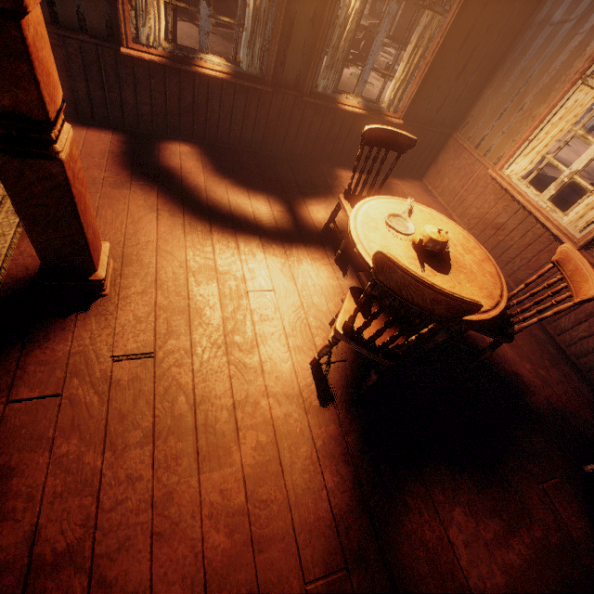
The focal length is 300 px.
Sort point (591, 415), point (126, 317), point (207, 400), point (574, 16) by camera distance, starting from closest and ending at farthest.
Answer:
point (207, 400) → point (126, 317) → point (591, 415) → point (574, 16)

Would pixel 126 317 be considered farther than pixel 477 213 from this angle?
No

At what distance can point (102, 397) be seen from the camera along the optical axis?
181 cm

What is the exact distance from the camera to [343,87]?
11453 mm

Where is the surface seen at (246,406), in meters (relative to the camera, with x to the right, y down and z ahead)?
(-0.35, 0.74, 2.03)

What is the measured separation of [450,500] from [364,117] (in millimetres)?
4532

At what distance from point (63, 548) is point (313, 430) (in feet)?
4.60

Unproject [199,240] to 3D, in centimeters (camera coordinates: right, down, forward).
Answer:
(-94, -54, 285)

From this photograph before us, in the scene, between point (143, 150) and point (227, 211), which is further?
point (143, 150)

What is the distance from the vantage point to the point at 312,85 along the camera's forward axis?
373 centimetres

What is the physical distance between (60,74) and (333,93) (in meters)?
3.05

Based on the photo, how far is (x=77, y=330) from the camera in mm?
2004

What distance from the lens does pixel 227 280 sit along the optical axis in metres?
2.65

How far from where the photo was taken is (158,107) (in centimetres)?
352

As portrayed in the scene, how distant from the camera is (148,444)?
5.68ft

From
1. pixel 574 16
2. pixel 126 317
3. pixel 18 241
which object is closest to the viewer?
pixel 126 317

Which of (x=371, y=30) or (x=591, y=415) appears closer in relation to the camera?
(x=591, y=415)

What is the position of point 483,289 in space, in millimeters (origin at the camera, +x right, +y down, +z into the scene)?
(1440, -61, 2299)

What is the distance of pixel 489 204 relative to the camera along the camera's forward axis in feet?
14.1

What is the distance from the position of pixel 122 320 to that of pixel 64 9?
3052mm

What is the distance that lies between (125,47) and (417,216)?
3.36 m

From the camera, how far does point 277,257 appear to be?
303 centimetres

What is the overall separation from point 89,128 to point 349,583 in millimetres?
4766
